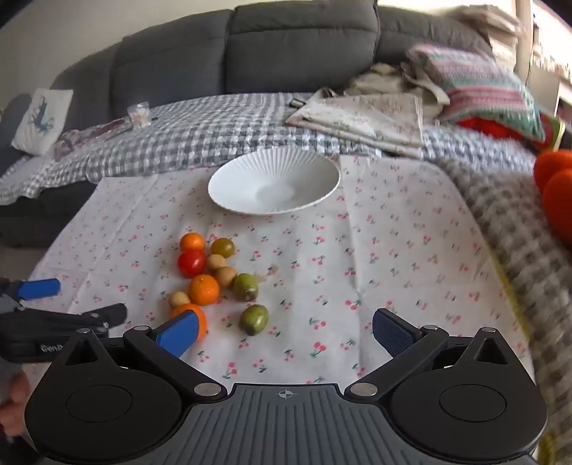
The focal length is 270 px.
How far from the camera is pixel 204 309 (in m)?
0.304

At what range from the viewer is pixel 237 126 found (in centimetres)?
60.6

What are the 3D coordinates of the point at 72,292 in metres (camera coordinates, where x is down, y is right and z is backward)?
(0.080, -0.387, -0.362)

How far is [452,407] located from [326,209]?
38.9cm

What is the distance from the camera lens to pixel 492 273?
258 mm

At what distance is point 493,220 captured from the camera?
303 millimetres

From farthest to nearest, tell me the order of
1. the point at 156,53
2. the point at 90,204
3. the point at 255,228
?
the point at 156,53 → the point at 90,204 → the point at 255,228

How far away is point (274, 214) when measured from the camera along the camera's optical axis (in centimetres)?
40.2

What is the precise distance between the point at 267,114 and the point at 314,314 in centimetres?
59.1

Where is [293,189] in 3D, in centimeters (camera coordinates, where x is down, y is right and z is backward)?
(-10.5, 1.2, -47.2)

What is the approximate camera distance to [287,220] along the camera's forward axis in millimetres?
413

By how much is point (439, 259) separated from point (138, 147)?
0.722m

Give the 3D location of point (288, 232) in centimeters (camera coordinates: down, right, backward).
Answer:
(-2.2, 0.3, -39.3)

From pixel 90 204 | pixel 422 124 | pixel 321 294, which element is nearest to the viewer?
pixel 321 294

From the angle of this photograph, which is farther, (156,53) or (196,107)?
(156,53)

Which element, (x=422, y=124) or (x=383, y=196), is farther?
(x=422, y=124)

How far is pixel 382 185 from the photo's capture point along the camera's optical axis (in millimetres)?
443

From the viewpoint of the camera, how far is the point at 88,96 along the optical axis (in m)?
0.927

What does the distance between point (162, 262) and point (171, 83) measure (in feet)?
3.052

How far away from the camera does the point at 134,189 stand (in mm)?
581

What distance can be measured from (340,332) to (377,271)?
0.314ft

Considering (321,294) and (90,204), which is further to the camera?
(90,204)

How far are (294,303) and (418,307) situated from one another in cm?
14.0
